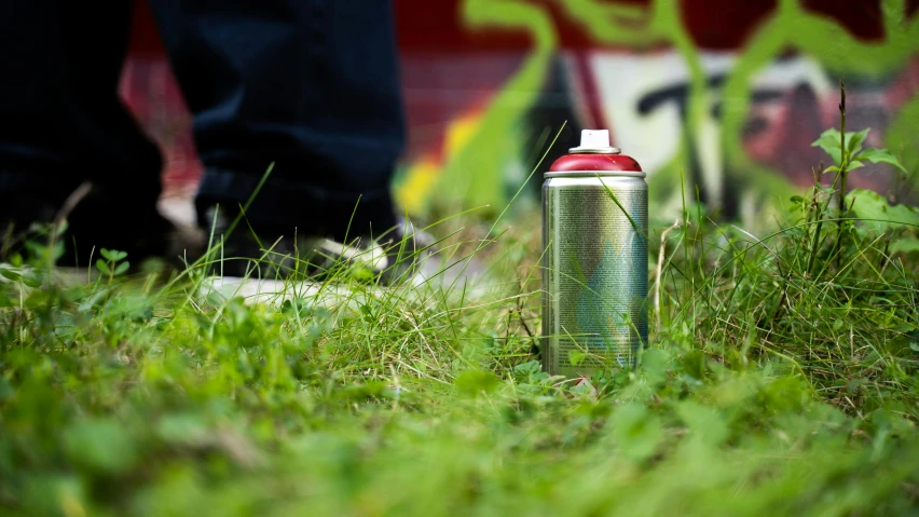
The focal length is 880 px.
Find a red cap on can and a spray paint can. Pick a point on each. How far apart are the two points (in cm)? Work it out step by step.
Red cap on can: at (594, 155), depth ~ 57.6 cm
Spray paint can: at (593, 259), depth ~ 56.9 cm
Gap across the image ~ 6.8 cm
Depth gap = 57.6 - 56.9 = 0.7 cm
Straight-line distance = sqrt(gap across the image**2 + depth gap**2) = sqrt(6.8**2 + 0.7**2) = 6.8 cm
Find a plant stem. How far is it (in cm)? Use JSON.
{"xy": [842, 174], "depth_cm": 62.0}
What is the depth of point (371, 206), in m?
0.813
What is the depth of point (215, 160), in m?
0.766
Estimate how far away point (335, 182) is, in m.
0.785
